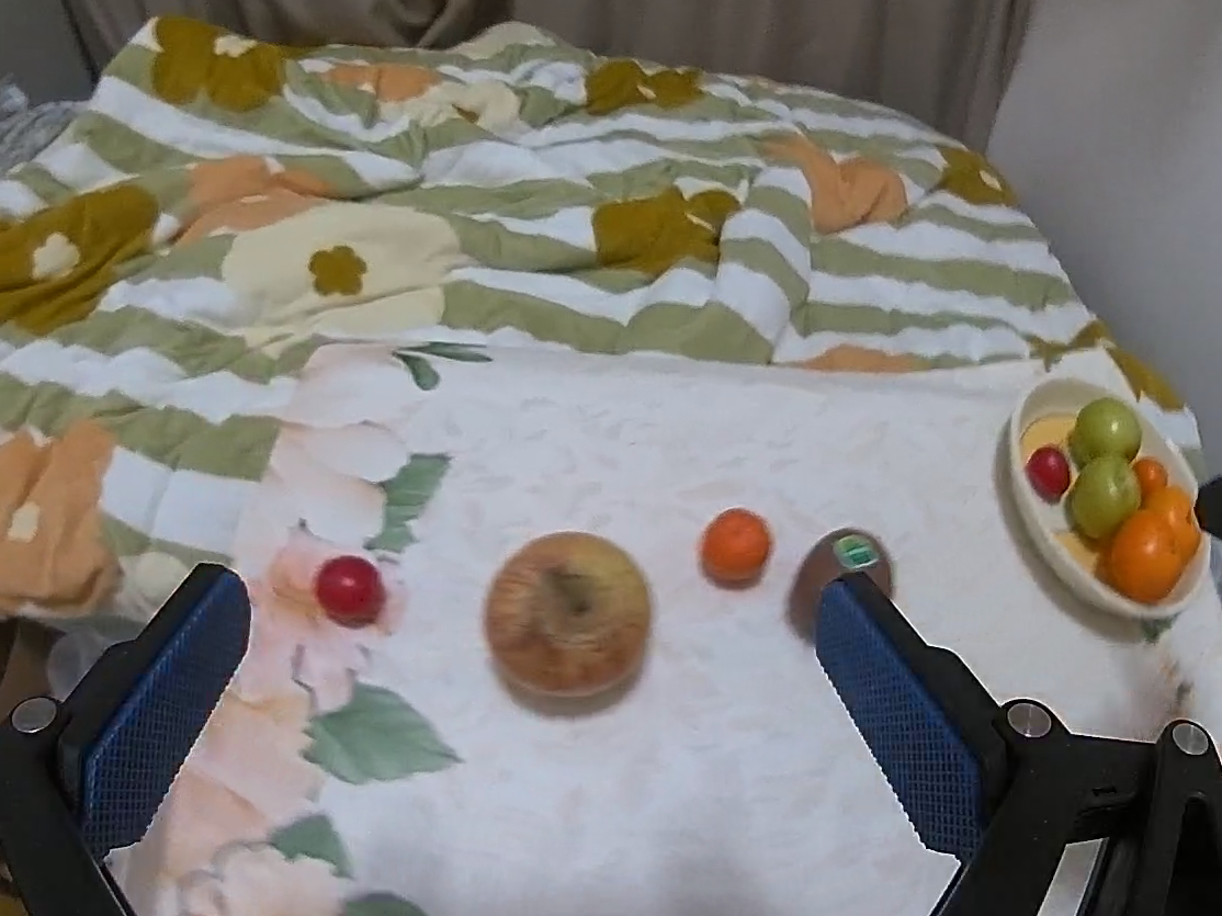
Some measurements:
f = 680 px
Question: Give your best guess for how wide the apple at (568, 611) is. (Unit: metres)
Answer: 0.068m

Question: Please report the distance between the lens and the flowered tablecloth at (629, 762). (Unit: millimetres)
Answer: 263mm

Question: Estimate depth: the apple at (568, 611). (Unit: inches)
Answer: 10.1in

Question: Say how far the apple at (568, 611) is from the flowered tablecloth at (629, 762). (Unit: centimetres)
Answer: 8.3cm

